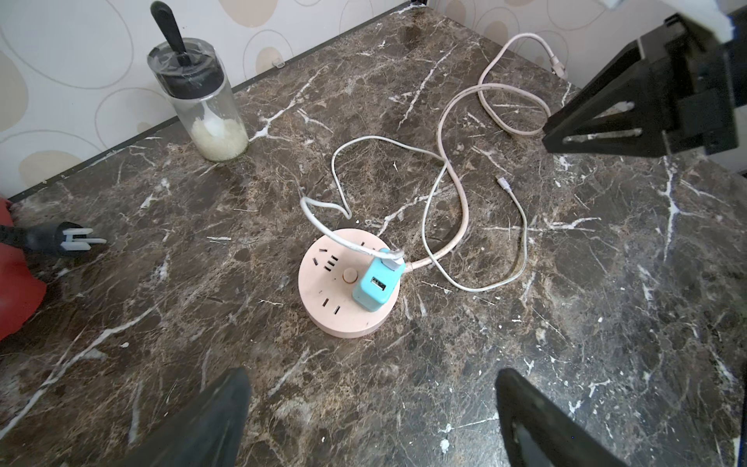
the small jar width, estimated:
6 cm
